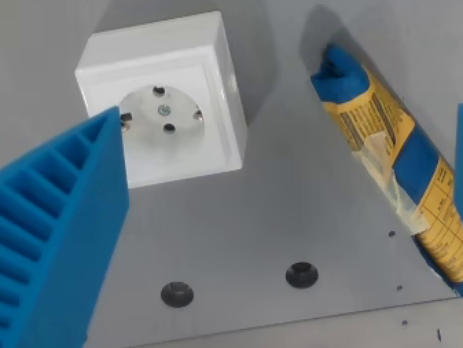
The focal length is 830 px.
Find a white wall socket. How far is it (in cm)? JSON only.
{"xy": [165, 72], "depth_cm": 35.0}
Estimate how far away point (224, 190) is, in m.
0.43
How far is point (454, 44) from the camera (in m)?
0.40
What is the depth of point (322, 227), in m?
0.44
